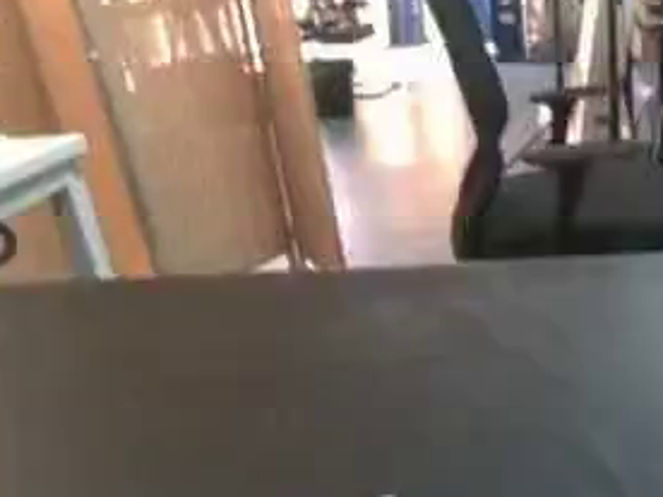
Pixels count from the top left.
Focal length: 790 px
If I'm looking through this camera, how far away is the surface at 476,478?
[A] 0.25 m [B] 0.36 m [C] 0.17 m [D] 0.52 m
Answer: B
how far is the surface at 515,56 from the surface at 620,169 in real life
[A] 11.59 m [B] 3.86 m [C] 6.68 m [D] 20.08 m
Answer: B
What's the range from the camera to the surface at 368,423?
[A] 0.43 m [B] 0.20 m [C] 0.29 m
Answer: A
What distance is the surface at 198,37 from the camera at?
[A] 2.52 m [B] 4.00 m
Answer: A
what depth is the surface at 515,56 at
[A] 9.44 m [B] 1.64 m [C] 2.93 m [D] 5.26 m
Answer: D
